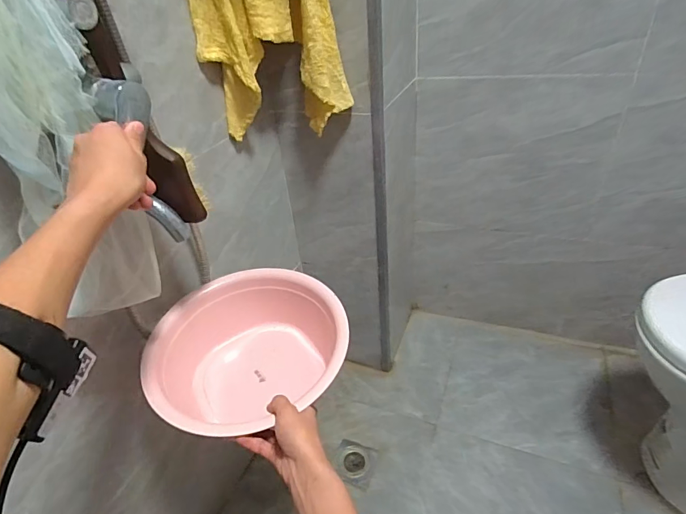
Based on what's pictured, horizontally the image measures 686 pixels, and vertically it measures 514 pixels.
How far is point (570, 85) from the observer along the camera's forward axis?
2.970 ft

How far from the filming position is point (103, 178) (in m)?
0.331

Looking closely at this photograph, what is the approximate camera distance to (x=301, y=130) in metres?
0.874

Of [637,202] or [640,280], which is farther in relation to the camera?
[640,280]

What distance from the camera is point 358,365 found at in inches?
47.78

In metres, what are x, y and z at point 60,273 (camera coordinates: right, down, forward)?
(-0.186, 0.011, 0.266)

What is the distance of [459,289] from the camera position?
1294mm

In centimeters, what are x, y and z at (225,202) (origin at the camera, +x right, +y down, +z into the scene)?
(-22.1, -10.3, 77.0)

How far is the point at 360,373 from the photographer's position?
1195mm

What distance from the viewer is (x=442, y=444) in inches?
39.53

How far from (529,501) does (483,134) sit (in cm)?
82.1

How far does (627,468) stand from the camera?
95.7cm

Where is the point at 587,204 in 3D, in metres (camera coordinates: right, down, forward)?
(0.599, -0.130, 1.038)

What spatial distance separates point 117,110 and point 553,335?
1234 millimetres

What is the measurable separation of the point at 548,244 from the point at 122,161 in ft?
3.523

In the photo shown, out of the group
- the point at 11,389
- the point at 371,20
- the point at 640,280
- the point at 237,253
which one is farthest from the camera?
the point at 640,280

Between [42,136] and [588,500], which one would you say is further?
[588,500]

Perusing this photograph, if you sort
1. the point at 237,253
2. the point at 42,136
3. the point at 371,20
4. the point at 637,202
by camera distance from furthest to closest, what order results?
the point at 637,202 > the point at 237,253 > the point at 371,20 > the point at 42,136

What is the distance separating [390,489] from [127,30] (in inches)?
38.63

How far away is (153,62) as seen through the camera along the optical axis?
571mm

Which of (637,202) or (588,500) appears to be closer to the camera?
(588,500)

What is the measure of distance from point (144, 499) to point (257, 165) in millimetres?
638

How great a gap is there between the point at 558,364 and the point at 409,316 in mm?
433
